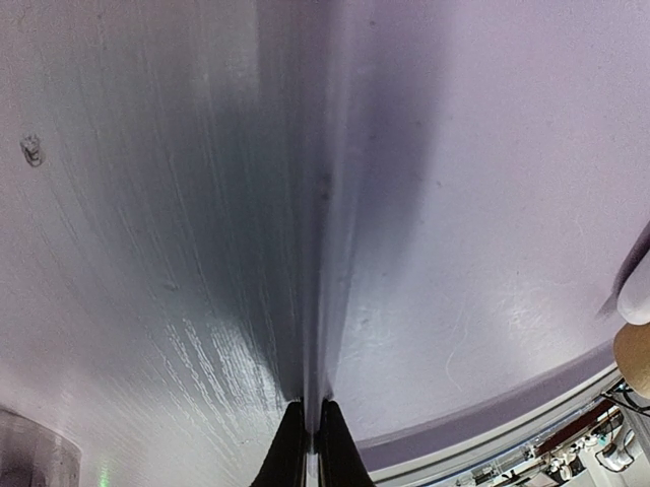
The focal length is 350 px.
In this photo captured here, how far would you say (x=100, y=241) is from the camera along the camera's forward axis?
4.5 cm

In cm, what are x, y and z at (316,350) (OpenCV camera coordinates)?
(0.0, 2.6, 7.6)

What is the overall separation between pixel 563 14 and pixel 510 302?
0.243 ft

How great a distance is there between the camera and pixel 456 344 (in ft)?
0.303

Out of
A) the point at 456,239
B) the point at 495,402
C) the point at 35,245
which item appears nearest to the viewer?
the point at 35,245

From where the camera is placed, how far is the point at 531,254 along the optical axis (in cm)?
7.4

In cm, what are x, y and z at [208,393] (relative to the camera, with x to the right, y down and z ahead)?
(-2.8, 4.0, 8.1)

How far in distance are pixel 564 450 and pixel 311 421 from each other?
3.073m

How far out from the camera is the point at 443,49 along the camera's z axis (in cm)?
3.9

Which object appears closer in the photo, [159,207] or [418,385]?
[159,207]

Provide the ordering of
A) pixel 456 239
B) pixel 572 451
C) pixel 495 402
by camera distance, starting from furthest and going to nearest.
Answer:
pixel 572 451, pixel 495 402, pixel 456 239

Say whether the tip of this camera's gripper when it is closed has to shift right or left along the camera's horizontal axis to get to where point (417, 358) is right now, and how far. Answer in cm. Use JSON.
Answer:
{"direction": "right", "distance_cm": 2.9}

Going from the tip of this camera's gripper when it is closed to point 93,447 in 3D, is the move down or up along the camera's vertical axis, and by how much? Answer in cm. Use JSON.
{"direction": "down", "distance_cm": 3.3}

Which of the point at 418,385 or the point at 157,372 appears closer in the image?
the point at 157,372

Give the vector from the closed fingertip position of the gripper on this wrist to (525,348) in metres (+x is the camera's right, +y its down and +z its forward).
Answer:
(0.081, -0.009, 0.019)

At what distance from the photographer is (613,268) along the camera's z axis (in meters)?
0.095

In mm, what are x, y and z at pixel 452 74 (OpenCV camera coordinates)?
(19, -23, 42)

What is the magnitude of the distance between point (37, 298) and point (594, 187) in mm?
122

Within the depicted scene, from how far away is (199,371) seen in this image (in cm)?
7.3

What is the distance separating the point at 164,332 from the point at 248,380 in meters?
0.028

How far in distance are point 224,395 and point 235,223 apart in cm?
5.7

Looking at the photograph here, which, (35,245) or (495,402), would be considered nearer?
(35,245)

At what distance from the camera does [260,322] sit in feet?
0.214

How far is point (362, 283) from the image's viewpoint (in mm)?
65

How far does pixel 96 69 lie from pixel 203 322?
0.154 feet

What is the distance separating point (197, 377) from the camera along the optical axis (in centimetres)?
7.5

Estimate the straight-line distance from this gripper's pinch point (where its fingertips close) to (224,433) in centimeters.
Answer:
3.7
